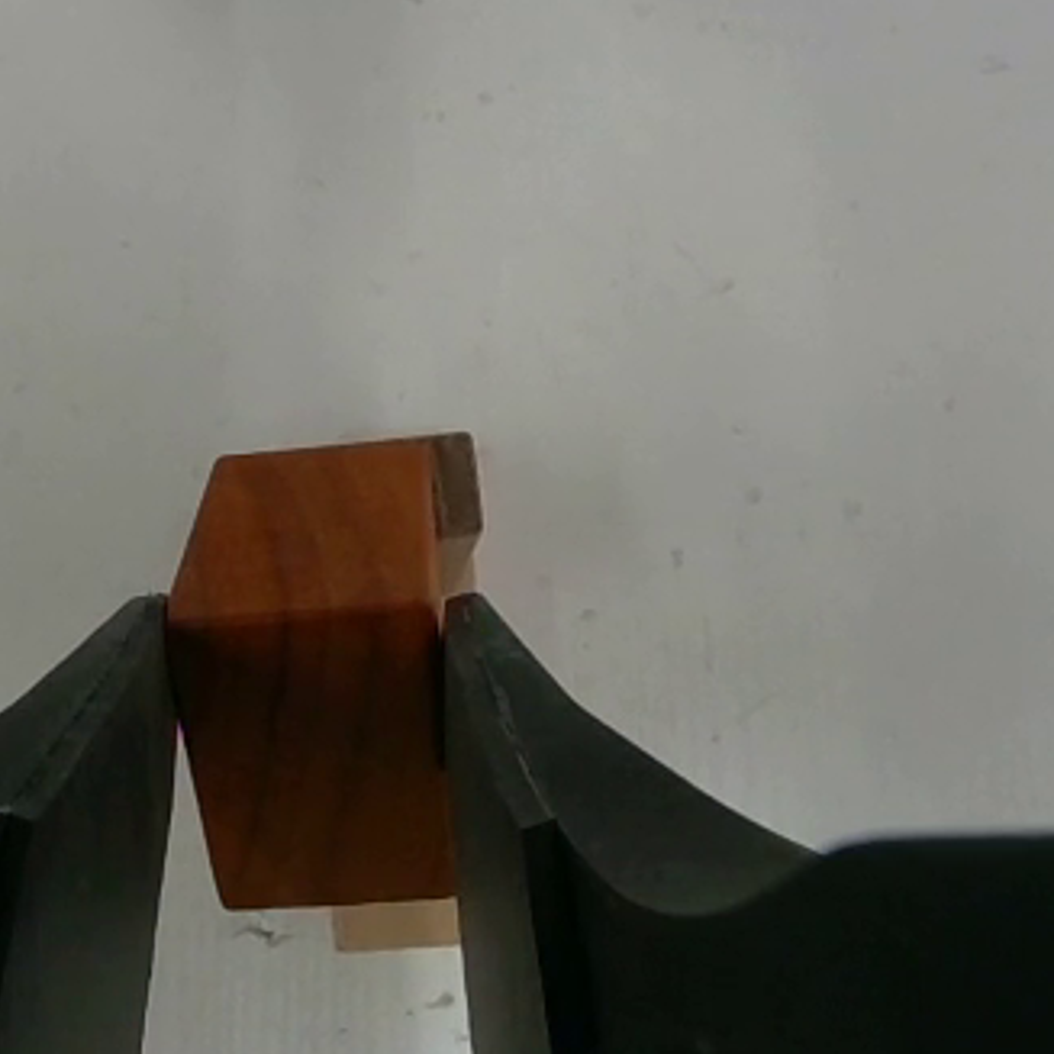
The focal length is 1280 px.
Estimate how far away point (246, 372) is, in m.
0.26
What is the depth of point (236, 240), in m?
0.26
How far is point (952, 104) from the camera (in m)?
0.27
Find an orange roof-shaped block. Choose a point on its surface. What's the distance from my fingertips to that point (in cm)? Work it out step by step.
Where the fingertips would meet: at (313, 629), depth ≈ 14.9 cm
Orange roof-shaped block: at (304, 546), depth ≈ 14.8 cm
Ahead = object depth - fingertip depth = 14.8 - 14.9 = -0.1 cm
Right of the fingertips ≈ -0.1 cm
Down from the fingertips ≈ -1.0 cm
Distance = √(ahead² + right² + down²) = √((-0.1)² + (-0.1)² + (-1.0)²) = 1.0 cm
